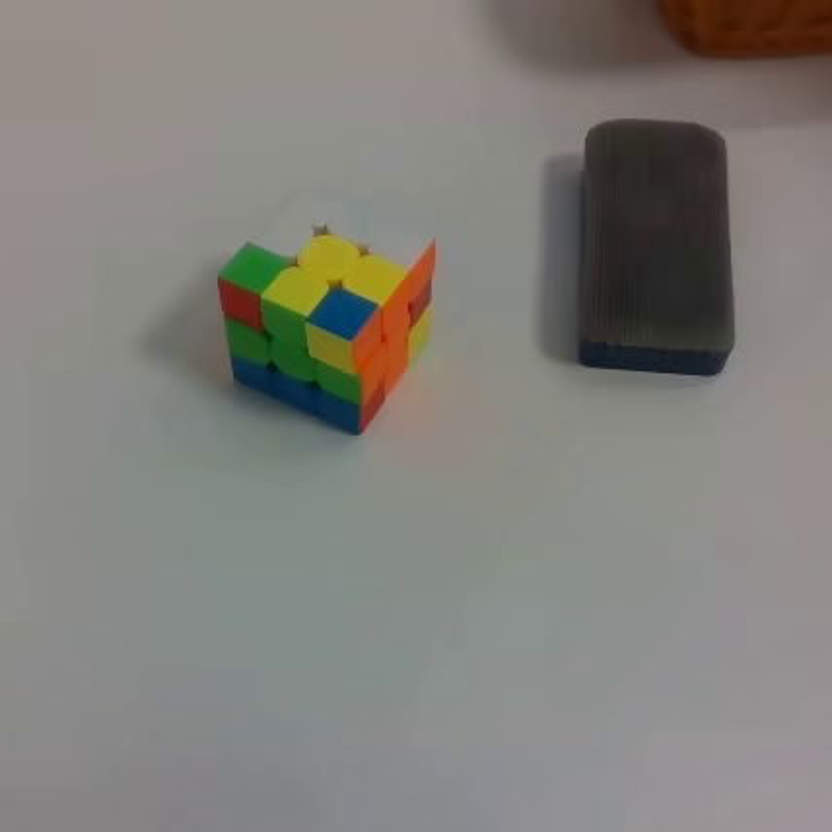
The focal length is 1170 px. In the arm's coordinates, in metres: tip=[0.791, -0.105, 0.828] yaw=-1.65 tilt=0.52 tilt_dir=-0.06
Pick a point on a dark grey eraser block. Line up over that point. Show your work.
Dark grey eraser block: pixel (656, 245)
Where the gripper would land: (364, 695)
Gap right in the image ≈ 0.080 m
Gap up in the image ≈ 0.117 m
Image right, in the arm's axes = (cos(yaw), sin(yaw)) = (cos(-1.65), sin(-1.65)) = (-0.079, -0.997)
Image up, in the arm's axes = (-sin(yaw), cos(yaw)) = (0.997, -0.079)
Move = gap right · image right + gap up · image up = 0.080 · (-0.079, -0.997) + 0.117 · (0.997, -0.079) = (0.110, -0.089) m
New position = tip + move = (0.791, -0.105) + (0.110, -0.089) = (0.901, -0.194) m
Length of the move = √(0.110² + (-0.089)²) = 0.141 m
Lined up before moving (within 0.02 m)? 0.141 ≥ 0.02, so no
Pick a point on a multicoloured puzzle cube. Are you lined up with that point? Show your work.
Multicoloured puzzle cube: pixel (325, 331)
Where the gripper would land: (364, 695)
Gap right in the image ≈ -0.009 m
Gap up in the image ≈ 0.083 m
Image right, in the arm's axes = (cos(yaw), sin(yaw)) = (cos(-1.65), sin(-1.65)) = (-0.079, -0.997)
Image up, in the arm's axes = (-sin(yaw), cos(yaw)) = (0.997, -0.079)
Move = gap right · image right + gap up · image up = -0.009 · (-0.079, -0.997) + 0.083 · (0.997, -0.079) = (0.083, 0.002) m
New position = tip + move = (0.791, -0.105) + (0.083, 0.002) = (0.874, -0.103) m
Length of the move = √(0.083² + 0.002²) = 0.083 m
Lined up (within 0.02 m)? 0.083 ≥ 0.02, so no
